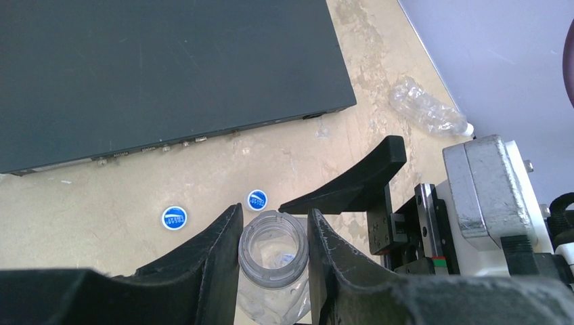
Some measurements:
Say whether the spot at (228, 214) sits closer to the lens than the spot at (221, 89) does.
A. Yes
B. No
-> A
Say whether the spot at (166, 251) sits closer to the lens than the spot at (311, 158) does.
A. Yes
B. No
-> A
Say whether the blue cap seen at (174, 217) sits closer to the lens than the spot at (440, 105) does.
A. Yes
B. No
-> A
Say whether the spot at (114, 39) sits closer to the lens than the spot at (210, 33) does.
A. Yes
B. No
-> A
